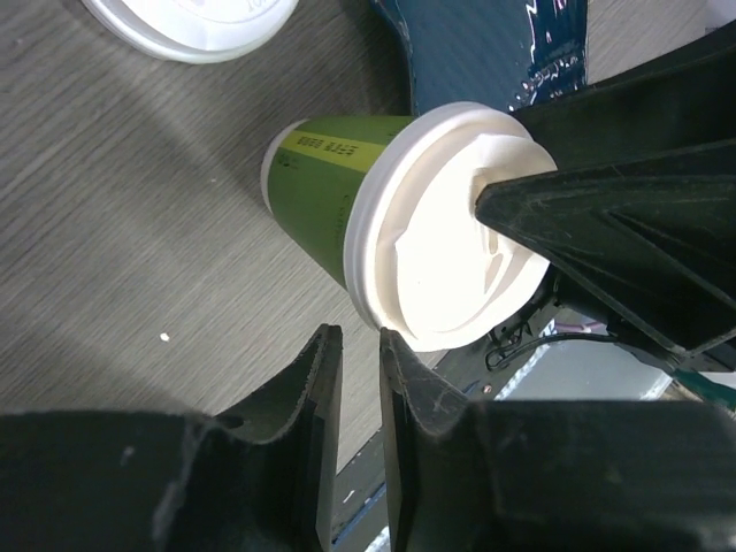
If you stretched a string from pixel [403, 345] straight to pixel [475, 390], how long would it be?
31.5 centimetres
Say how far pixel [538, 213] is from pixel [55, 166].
17.8 centimetres
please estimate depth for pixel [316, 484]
7.6 centimetres
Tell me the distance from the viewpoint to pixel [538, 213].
13.7 centimetres
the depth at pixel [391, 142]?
13.7 centimetres
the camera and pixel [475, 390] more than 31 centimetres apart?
yes
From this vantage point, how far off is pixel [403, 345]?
12.1 centimetres
